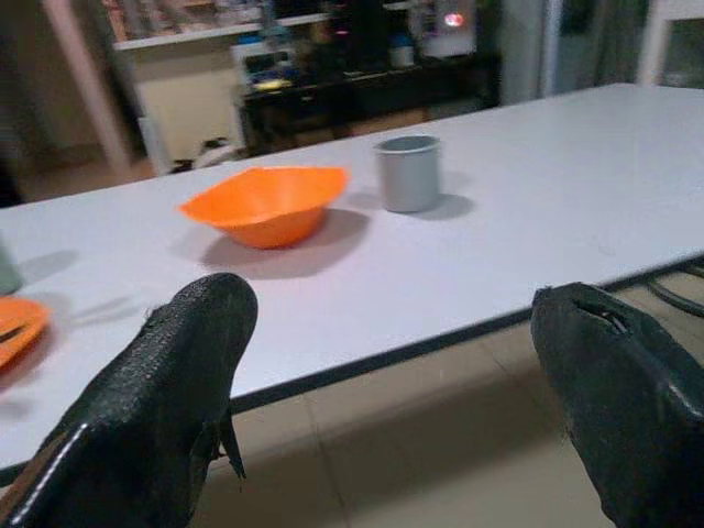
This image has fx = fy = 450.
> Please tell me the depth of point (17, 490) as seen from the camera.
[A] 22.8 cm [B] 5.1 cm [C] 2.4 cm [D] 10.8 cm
[B] 5.1 cm
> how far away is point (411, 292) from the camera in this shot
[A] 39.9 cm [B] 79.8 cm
[A] 39.9 cm
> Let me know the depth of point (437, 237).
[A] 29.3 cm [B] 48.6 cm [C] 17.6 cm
[B] 48.6 cm
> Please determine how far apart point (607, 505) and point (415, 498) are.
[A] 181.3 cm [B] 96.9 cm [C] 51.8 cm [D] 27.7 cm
[B] 96.9 cm
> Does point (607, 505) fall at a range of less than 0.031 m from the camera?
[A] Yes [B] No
[B] No
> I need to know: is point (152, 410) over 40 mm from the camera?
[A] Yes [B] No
[A] Yes
